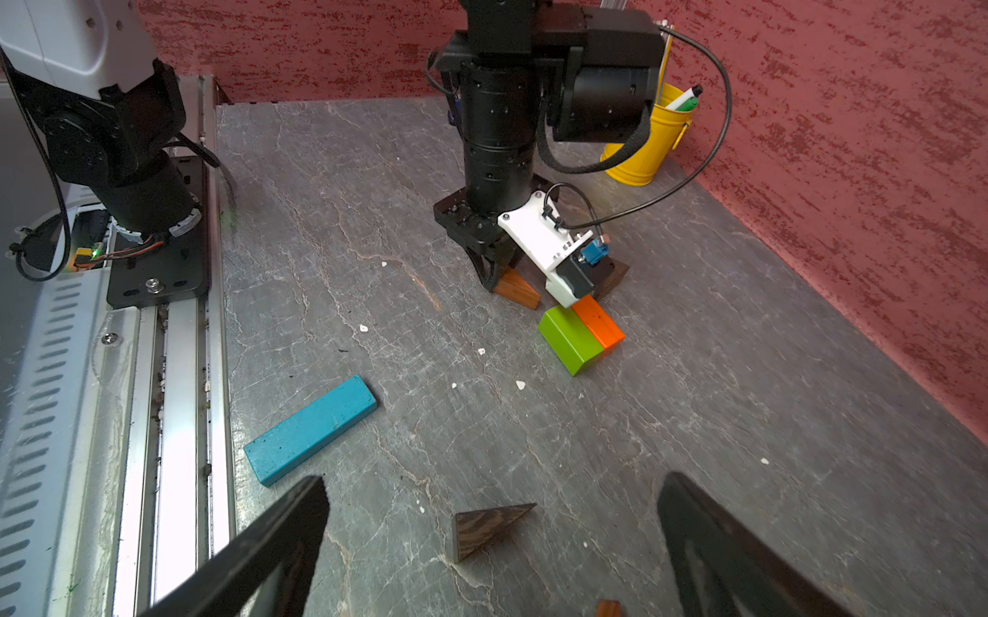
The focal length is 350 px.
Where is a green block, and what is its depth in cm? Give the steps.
Pixel: (571, 339)
Opposite edges: (549, 309), (590, 365)
Apparent span = √((590 - 549)² + (365 - 309)²) = 69 px
Physical span ≈ 6.3 cm
Depth = focal length · physical span / apparent span = 350 · 6.3 / 69 = 32.0 cm
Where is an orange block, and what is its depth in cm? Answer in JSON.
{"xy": [605, 330], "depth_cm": 34.6}
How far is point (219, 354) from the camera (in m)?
0.297
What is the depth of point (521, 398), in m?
0.322
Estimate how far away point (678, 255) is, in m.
0.483
